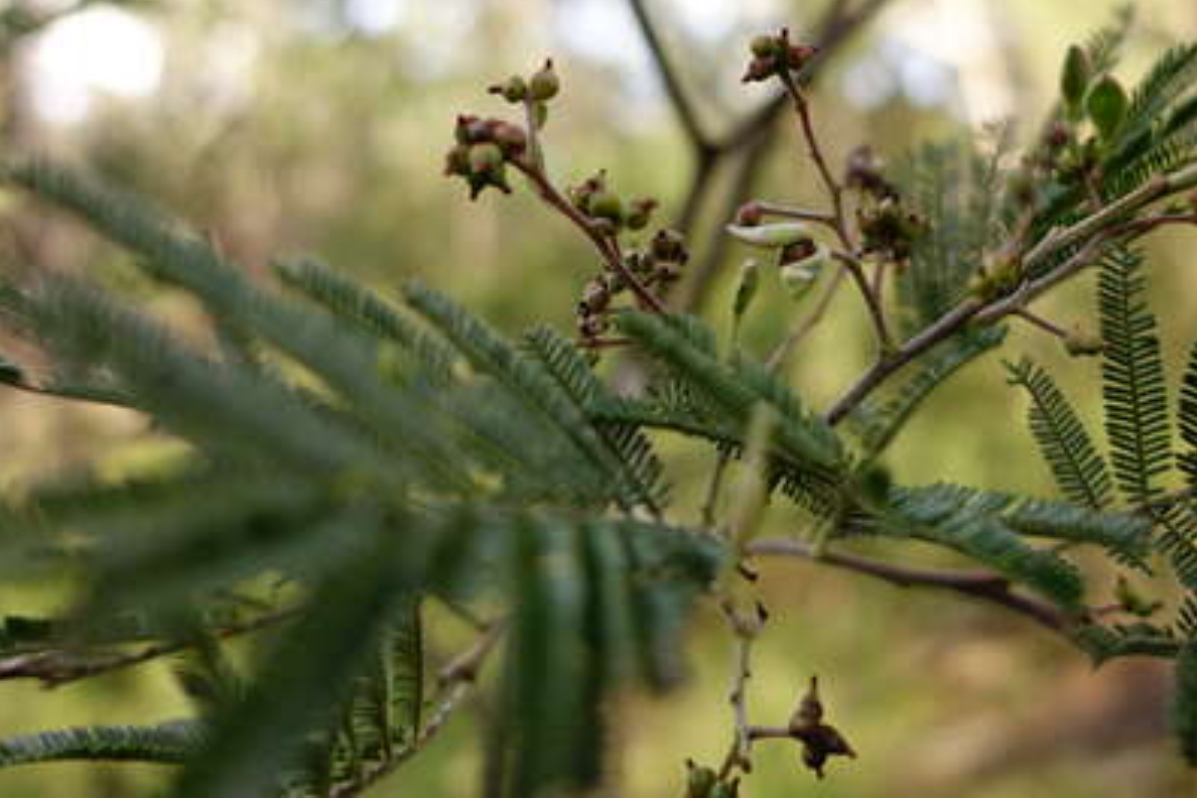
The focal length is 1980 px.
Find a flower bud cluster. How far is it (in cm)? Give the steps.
Position in the image: (633, 258)
Edge pixels: (596, 340), (603, 173)
Size in pixels = √((603 - 596)² + (340 - 173)²) = 167 px
True size ≈ 1.6 cm
Depth = focal length × true size / size in pixels = 1980 × 1.6 / 167 = 19.0 cm
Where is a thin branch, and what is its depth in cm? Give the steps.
Position in the image: (923, 578)
Edge pixels: (751, 542), (1071, 618)
Size in pixels = √((1071 - 751)² + (618 - 542)²) = 329 px
True size ≈ 2.8 cm
Depth = focal length × true size / size in pixels = 1980 × 2.8 / 329 = 16.9 cm
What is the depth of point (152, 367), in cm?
12.6
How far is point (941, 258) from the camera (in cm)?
21.1
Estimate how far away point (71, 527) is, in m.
0.12
